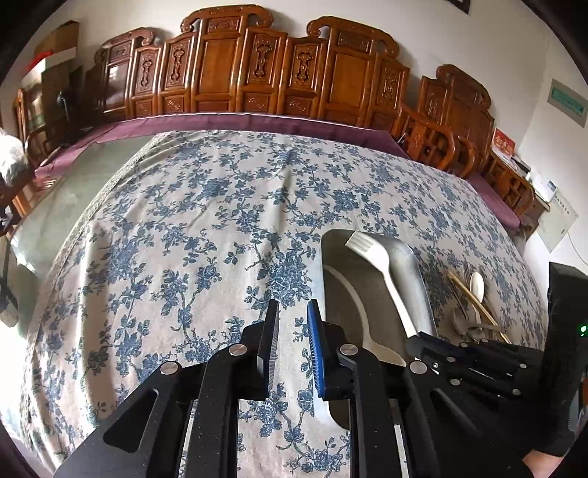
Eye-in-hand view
<question>Camera-to-pixel x=375, y=122 range?
[1] 107.5 cm [2] 76.5 cm</question>
<answer>[1]</answer>
<question>If I'm looking through this camera, how far away is pixel x=133, y=196?
[1] 20.1 cm [2] 32.9 cm</question>
<answer>[2]</answer>
<question>Pixel x=260, y=349 is how far from the camera?
[1] 2.2 cm [2] 4.3 cm [3] 8.1 cm</question>
<answer>[3]</answer>
<question>Say the depth of pixel x=456, y=312.
[1] 18.3 cm [2] 26.7 cm [3] 56.6 cm [4] 38.9 cm</question>
<answer>[2]</answer>
<question>Depth to pixel x=178, y=262, please.
[1] 25.9 cm [2] 50.1 cm [3] 13.4 cm</question>
<answer>[1]</answer>
<question>What's the depth of pixel x=428, y=260 in this frame?
[1] 65.1 cm [2] 32.8 cm</question>
<answer>[2]</answer>
<question>How far is pixel x=136, y=182 from where the picture was taken?
[1] 64.2 cm [2] 35.5 cm</question>
<answer>[2]</answer>
